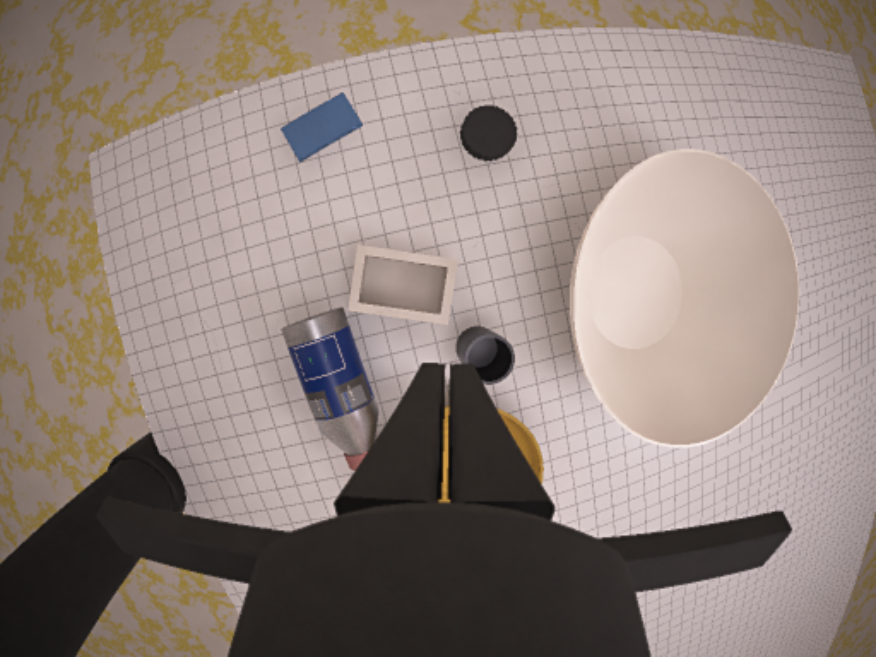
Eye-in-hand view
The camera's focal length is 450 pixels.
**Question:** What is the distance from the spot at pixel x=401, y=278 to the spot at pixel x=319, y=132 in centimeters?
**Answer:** 14.4 centimetres.

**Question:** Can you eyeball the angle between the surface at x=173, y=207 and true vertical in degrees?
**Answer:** 90 degrees.

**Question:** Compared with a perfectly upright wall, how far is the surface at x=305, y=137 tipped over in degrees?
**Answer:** 90 degrees.

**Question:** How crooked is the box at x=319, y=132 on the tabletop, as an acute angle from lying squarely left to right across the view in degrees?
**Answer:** 30 degrees.

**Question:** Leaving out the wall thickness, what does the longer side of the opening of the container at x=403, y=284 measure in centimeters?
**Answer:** 6.4 centimetres.

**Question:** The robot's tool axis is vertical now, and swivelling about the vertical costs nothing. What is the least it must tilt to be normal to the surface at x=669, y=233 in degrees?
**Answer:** 54 degrees.

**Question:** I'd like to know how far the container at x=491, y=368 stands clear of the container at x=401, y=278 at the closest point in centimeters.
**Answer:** 1.9 centimetres.

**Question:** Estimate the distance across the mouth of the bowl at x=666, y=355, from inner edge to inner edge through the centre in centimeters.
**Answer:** 22.2 centimetres.

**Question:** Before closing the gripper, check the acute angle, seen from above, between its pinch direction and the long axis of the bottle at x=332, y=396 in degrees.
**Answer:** 72 degrees.

